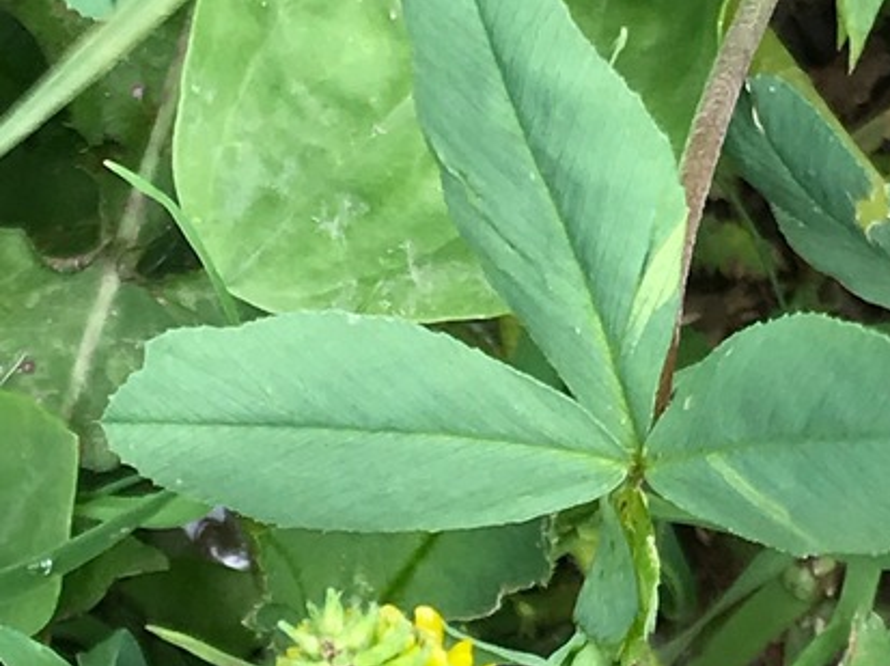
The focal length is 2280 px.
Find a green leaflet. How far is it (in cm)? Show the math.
Location: (356, 425)
Opposite edges: (115, 399), (623, 455)
Size in pixels = √((623 - 115)² + (455 - 399)²) = 511 px
Actual size ≈ 2.2 cm
Depth = focal length · actual size / size in pixels = 2280 · 2.2 / 511 = 9.8 cm
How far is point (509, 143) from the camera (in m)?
0.097
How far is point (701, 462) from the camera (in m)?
0.098
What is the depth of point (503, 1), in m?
0.095
